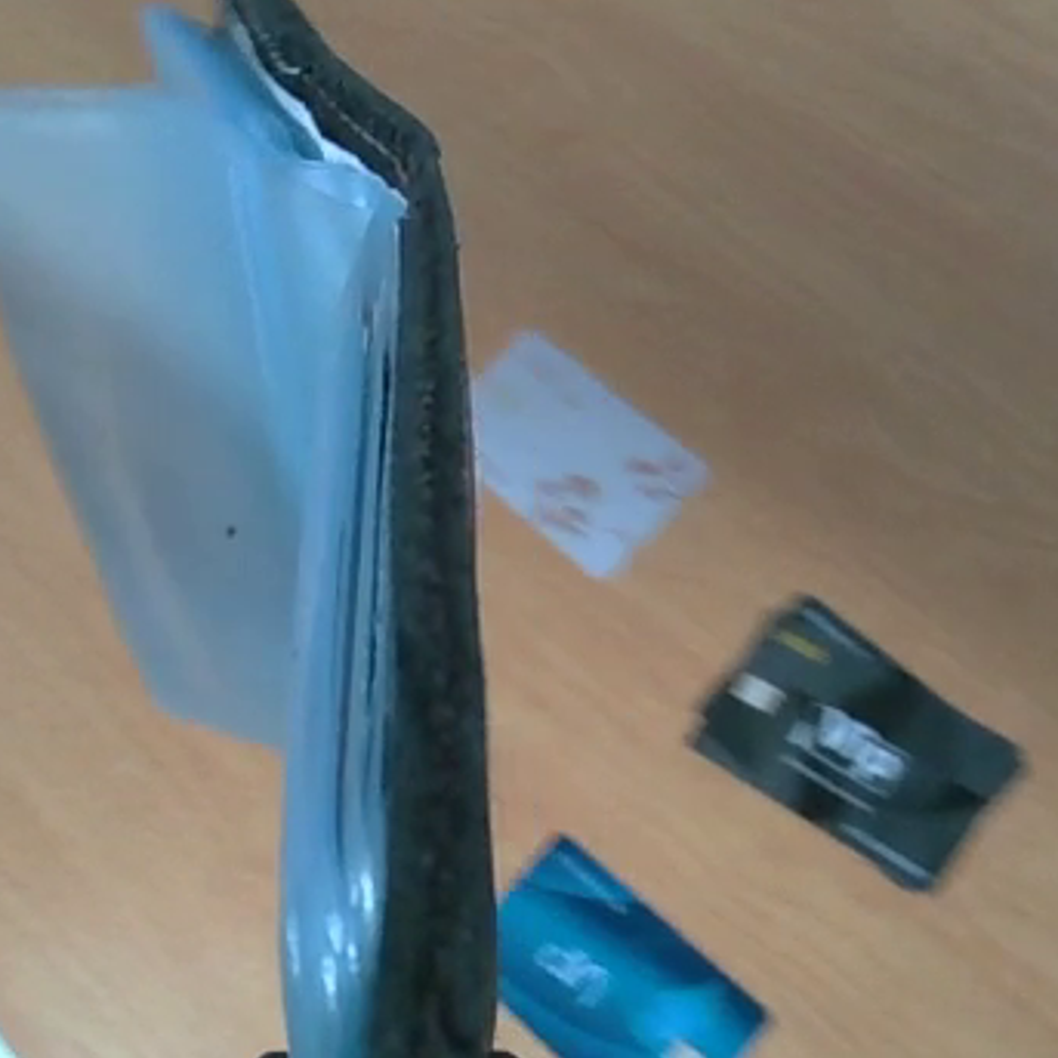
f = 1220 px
The estimate for the length of the black card located at (822, 723) is 0.08m.
The true width of the black card located at (822, 723) is 0.06m.
The black card located at (822, 723) and the white card located at (566, 454) sit about 0.13m from each other.
Measured from the camera, the black card located at (822, 723) is 0.38m away.
